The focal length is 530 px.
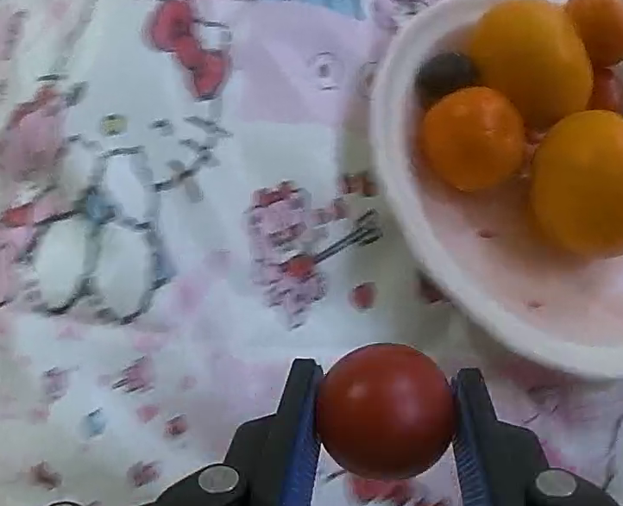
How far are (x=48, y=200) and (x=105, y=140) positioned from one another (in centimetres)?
3.0

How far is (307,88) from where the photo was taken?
0.21 metres

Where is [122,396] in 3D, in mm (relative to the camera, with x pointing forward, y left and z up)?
(165, 64, -47)

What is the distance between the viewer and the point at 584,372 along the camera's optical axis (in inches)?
6.82

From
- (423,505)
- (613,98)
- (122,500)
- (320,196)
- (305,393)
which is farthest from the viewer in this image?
(613,98)

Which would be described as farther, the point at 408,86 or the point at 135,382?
the point at 408,86

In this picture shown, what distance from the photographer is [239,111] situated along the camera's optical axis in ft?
0.68

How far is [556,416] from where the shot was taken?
0.638ft

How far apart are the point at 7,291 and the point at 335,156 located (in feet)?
0.45

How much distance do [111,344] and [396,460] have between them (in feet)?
0.36

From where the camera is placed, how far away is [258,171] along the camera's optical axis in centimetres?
20.3

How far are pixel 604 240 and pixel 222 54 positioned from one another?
6.82 inches

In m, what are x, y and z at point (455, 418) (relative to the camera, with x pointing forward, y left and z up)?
(0.102, -0.029, -0.034)

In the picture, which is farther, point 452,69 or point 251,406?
point 452,69

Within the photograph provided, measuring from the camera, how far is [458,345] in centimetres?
20.3

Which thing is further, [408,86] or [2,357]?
[408,86]

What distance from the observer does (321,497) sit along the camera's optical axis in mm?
171

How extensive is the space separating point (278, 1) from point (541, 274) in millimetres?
169

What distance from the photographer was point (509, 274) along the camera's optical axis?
21.1 centimetres

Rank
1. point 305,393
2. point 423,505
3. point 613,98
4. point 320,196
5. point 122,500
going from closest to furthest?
1. point 305,393
2. point 122,500
3. point 423,505
4. point 320,196
5. point 613,98

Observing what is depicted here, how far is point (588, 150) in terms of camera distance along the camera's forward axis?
0.18 meters

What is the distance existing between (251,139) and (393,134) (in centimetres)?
5.6

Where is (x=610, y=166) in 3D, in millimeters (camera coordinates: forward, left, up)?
(177, -112, 33)
